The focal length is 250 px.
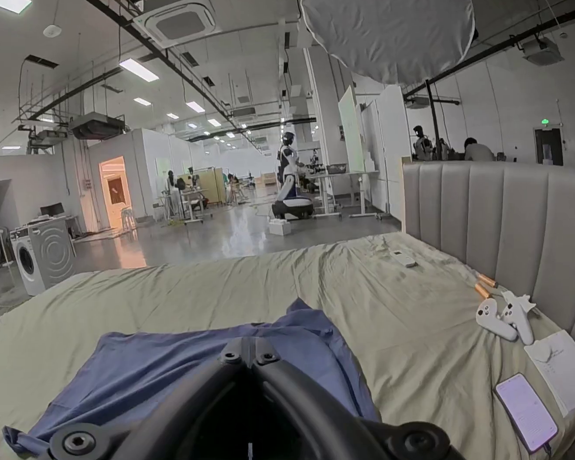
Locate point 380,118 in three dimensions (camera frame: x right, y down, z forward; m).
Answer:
(1.369, -1.576, 3.202)

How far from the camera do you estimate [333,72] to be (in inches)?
217.04

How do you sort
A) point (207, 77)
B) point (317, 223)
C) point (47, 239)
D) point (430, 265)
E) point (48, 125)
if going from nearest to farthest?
point (430, 265)
point (47, 239)
point (317, 223)
point (48, 125)
point (207, 77)

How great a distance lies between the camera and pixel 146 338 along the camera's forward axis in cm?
53.9

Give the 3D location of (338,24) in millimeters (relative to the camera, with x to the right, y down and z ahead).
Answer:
(296, -1012, 945)

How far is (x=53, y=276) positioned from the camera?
6.019 feet

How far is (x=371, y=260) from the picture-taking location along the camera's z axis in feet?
3.075

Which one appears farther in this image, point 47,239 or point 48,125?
point 48,125

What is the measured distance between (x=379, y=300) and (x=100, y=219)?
327.46 inches

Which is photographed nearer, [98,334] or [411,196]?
[98,334]

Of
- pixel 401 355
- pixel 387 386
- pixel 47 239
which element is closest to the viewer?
pixel 387 386

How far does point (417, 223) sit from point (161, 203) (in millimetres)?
7041

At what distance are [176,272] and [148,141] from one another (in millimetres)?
7104

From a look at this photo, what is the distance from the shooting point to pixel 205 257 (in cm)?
296.5

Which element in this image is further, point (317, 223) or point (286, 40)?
point (286, 40)

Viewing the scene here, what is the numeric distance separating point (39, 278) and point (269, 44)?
7.859 meters

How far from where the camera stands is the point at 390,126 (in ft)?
9.430

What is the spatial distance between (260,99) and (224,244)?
20.558ft

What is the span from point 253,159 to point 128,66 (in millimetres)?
4678

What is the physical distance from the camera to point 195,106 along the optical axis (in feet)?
22.388

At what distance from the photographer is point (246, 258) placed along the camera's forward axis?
1155 millimetres

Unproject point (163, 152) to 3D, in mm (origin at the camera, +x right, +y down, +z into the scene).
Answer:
(-3961, -2553, 7091)

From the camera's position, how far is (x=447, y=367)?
37.0cm
